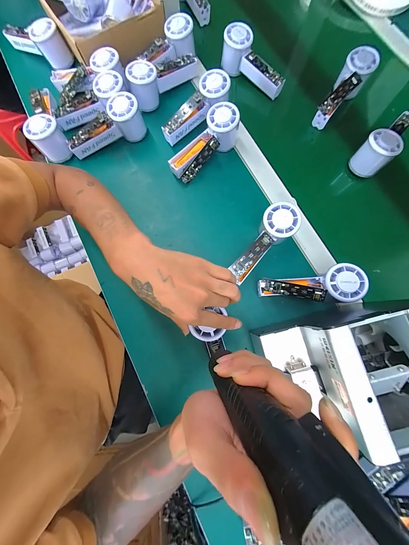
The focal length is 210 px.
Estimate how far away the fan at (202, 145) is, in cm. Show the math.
Edge pixels: (236, 107), (179, 179)
Physical span ~ 17.0 cm
Span in pixels = sqrt((236 - 179)**2 + (179 - 107)**2) = 92 px
Distance from the camera = focal length * physical span / span in pixels = 210 * 17.0 / 92 = 38.8 cm
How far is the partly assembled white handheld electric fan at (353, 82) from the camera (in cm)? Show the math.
Edge pixels: (373, 47), (313, 127)
Physical span ~ 19.9 cm
Span in pixels = sqrt((373 - 313)**2 + (127 - 47)**2) = 100 px
Distance from the camera = focal length * physical span / span in pixels = 210 * 19.9 / 100 = 41.8 cm
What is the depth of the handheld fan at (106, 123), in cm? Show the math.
Edge pixels: (68, 141), (141, 114)
Physical span ~ 14.8 cm
Span in pixels = sqrt((141 - 68)**2 + (141 - 114)**2) = 78 px
Distance from the camera = focal length * physical span / span in pixels = 210 * 14.8 / 78 = 39.8 cm
